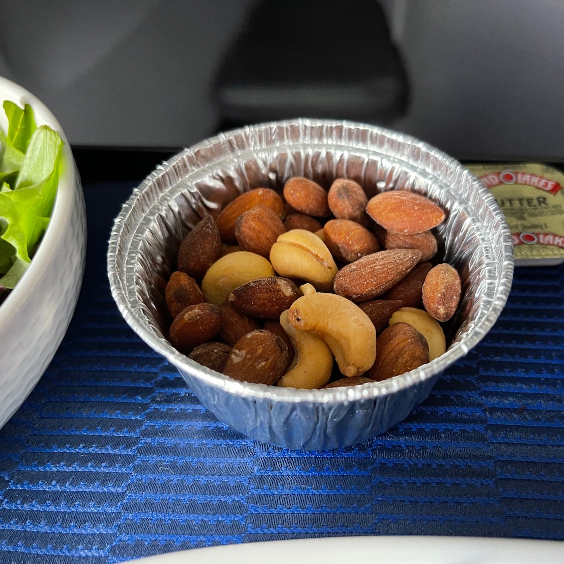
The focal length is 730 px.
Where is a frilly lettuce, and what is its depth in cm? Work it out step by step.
Position in the image: (23, 190)
Opposite edges: (11, 287), (29, 106)
Span in pixels = √((29 - 11)² + (287 - 106)²) = 182 px
True span ≈ 3.8 cm
Distance from the camera = focal length · true span / span in pixels = 730 · 3.8 / 182 = 15.2 cm
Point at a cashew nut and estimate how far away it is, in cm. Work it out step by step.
Position in the image: (337, 329)
Opposite edges: (302, 297), (373, 362)
Span in pixels = √((373 - 302)² + (362 - 297)²) = 96 px
True span ≈ 1.9 cm
Distance from the camera = focal length · true span / span in pixels = 730 · 1.9 / 96 = 14.4 cm
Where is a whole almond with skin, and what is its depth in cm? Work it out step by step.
Position in the image: (374, 273)
Opposite edges: (334, 292), (419, 253)
Span in pixels = √((419 - 334)² + (292 - 253)²) = 94 px
True span ≈ 2.0 cm
Distance from the camera = focal length · true span / span in pixels = 730 · 2.0 / 94 = 15.5 cm
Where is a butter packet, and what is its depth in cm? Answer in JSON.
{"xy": [538, 212], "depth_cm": 18.6}
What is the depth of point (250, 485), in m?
0.147
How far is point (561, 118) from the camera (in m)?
0.204
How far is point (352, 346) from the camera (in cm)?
14.2
